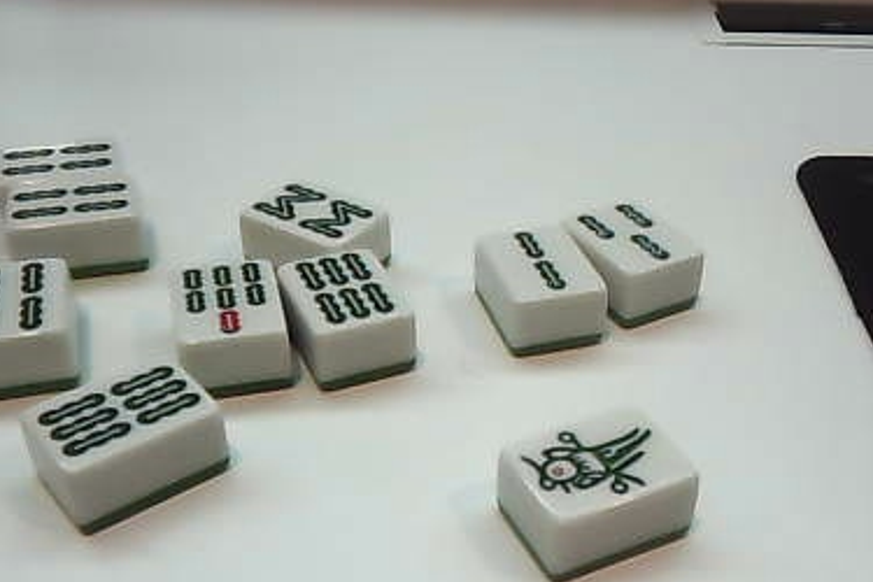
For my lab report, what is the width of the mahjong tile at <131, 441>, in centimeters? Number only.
4.8
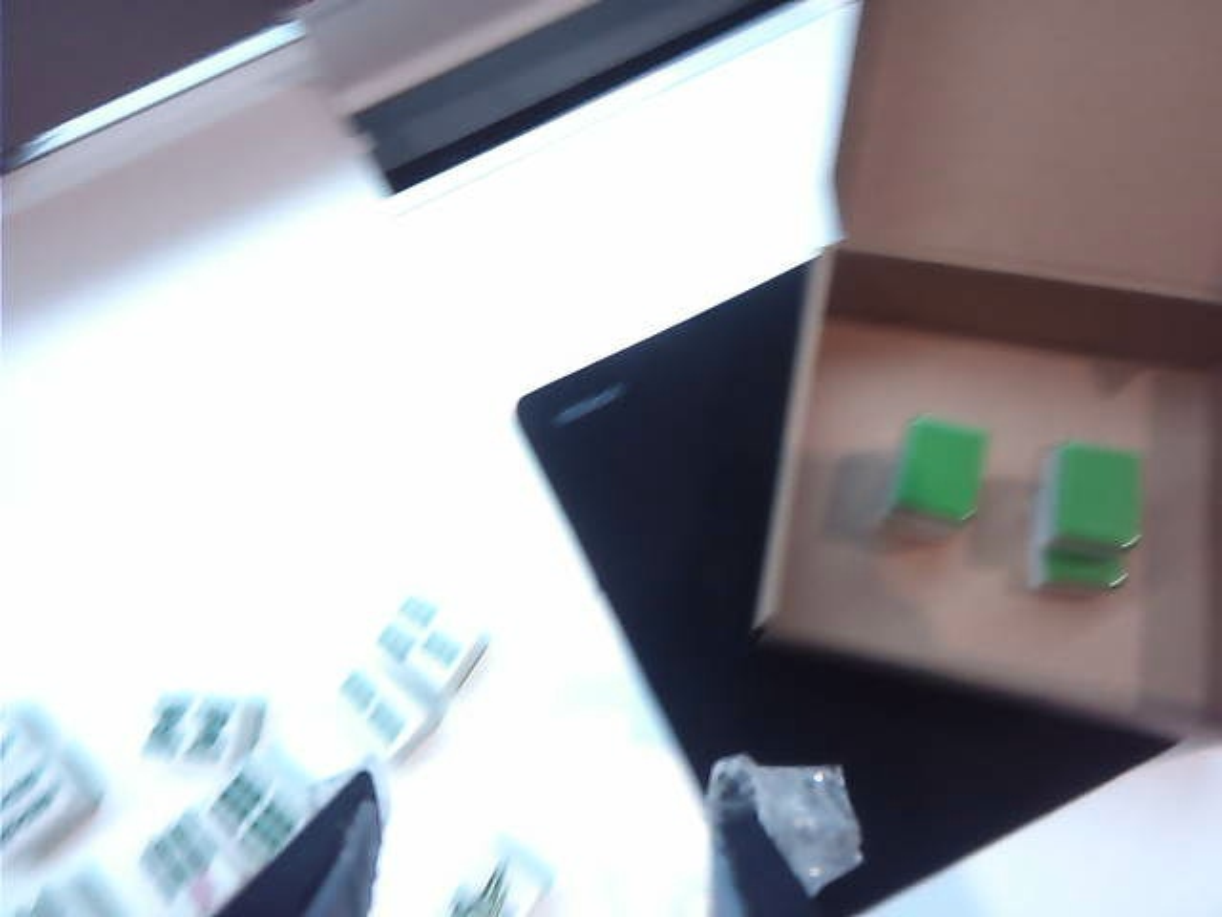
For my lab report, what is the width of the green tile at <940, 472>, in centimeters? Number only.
3.4
